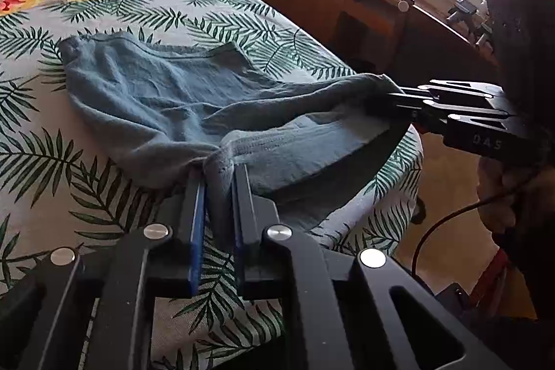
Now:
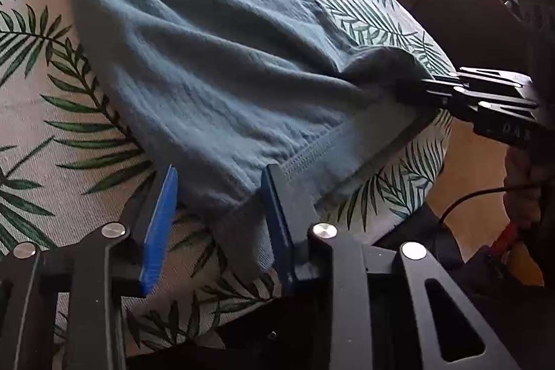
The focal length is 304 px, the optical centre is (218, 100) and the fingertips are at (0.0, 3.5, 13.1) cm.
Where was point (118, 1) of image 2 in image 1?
[118, 128]
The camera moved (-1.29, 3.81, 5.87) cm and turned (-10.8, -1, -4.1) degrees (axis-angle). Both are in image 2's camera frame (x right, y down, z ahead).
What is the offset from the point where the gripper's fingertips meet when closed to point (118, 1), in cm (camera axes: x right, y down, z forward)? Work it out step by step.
Match in image 1: (118, 128)
Lens distortion: too large to triangulate
Estimated depth ~ 17.7 cm
Right of the camera ~ -6.3 cm
Down from the camera ~ -6.2 cm
From the fingertips = (right, down, depth) - fingertips = (-6.3, -6.2, 17.7) - (0.0, 3.5, 13.1) = (-6.3, -9.7, 4.6) cm
Would the fingertips close on that exact spot? no
